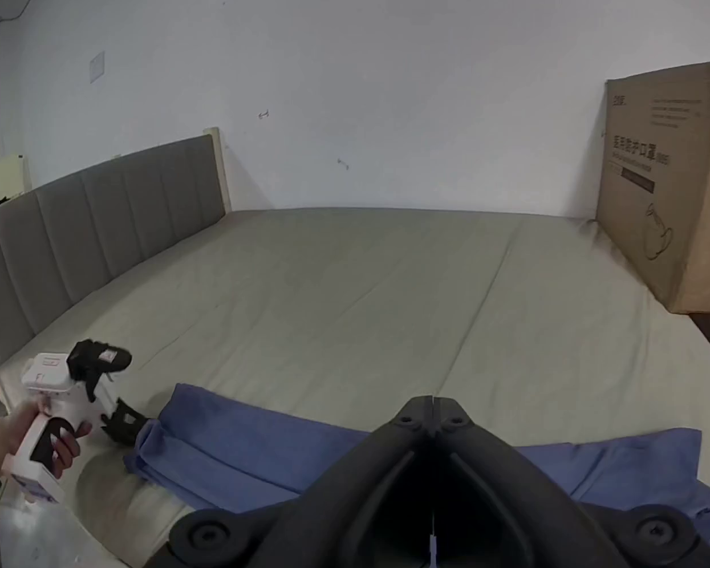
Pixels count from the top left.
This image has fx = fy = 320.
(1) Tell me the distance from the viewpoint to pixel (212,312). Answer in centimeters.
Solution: The depth is 64 cm.
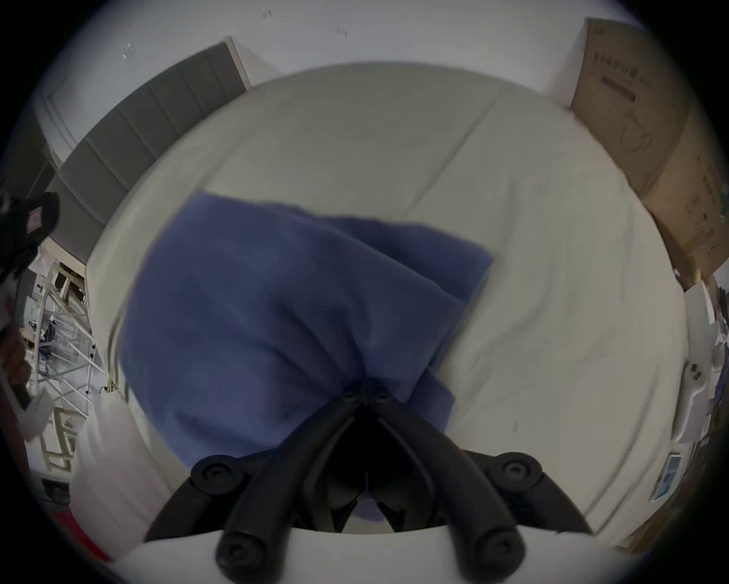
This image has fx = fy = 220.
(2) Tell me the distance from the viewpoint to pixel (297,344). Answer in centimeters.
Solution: The depth is 13 cm.
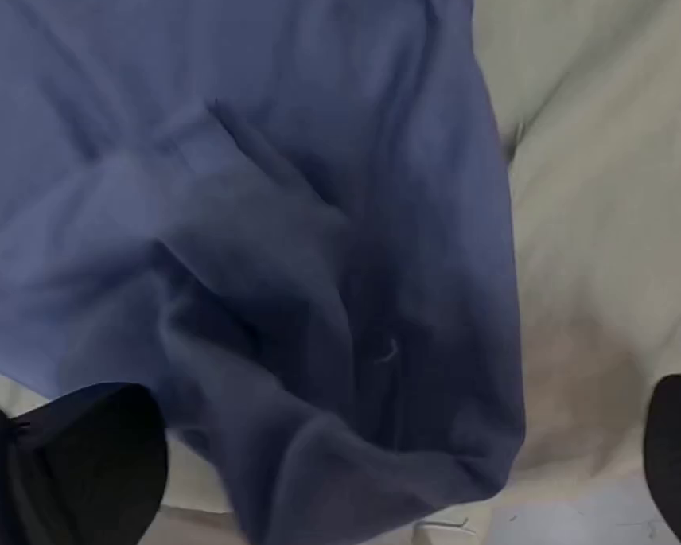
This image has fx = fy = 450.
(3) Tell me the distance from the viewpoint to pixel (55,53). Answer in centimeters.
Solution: The depth is 17 cm.
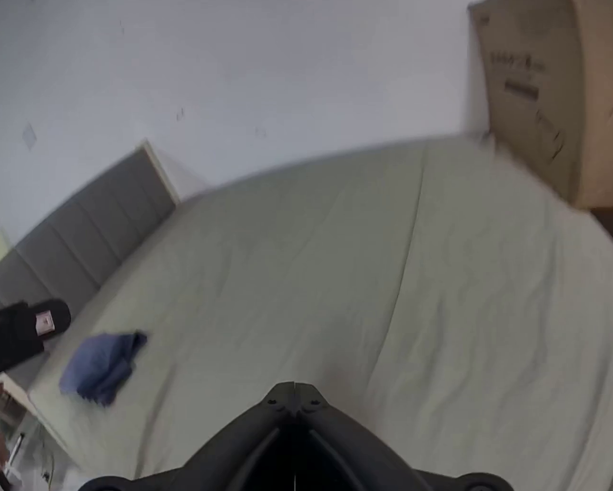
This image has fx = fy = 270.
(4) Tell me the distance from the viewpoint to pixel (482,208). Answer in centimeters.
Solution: The depth is 51 cm.
